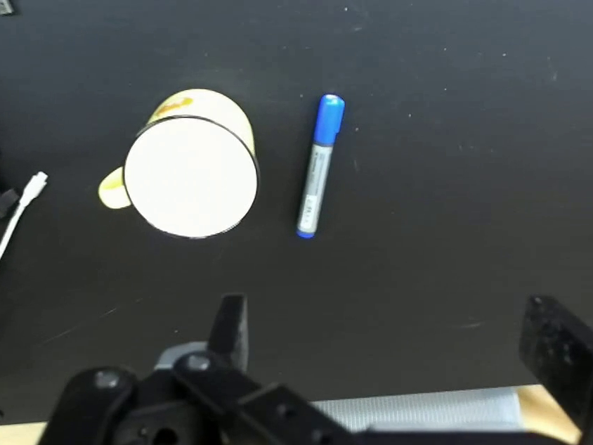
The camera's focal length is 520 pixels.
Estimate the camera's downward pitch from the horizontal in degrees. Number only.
60
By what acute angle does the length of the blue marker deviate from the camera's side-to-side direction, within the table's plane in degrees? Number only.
79
